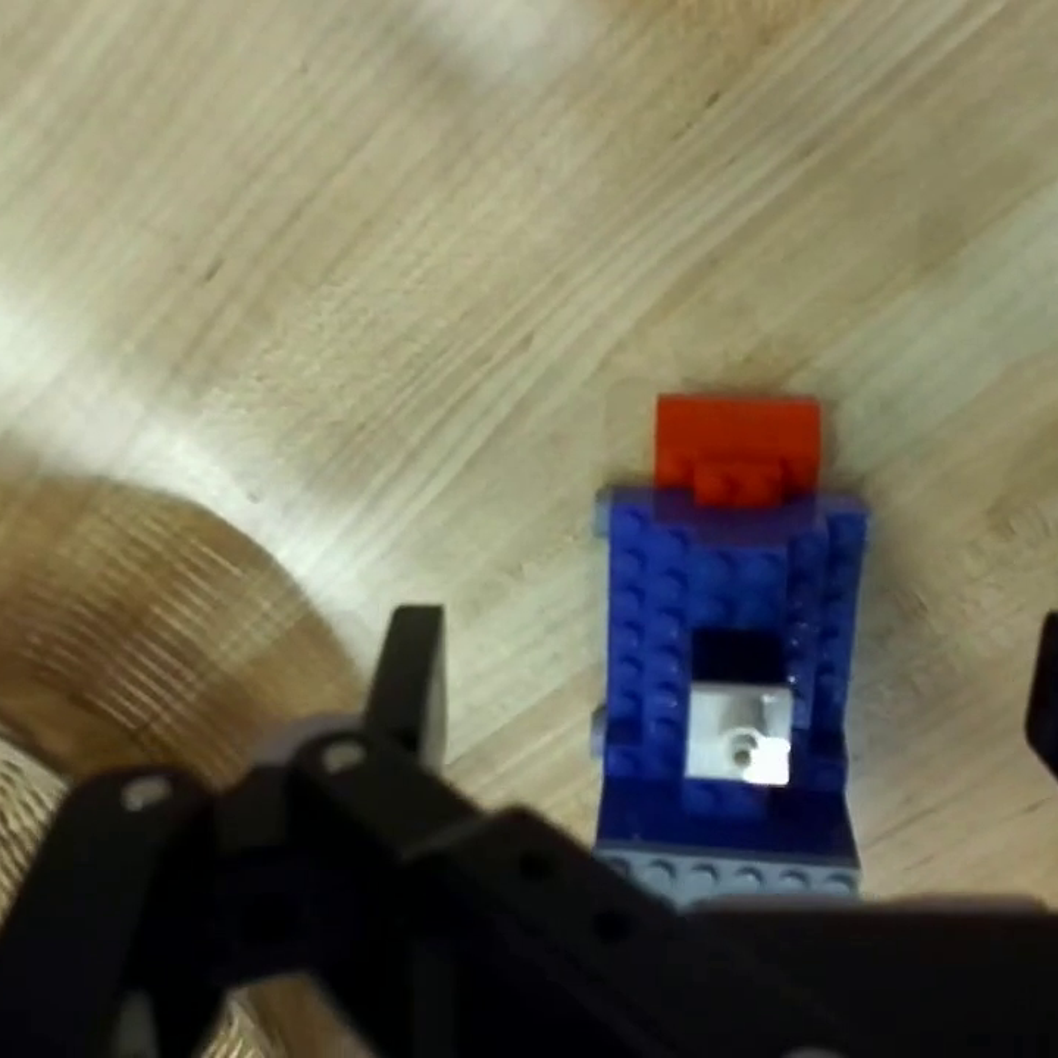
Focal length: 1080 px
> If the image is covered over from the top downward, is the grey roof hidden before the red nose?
no
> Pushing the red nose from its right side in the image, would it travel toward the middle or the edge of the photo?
the middle
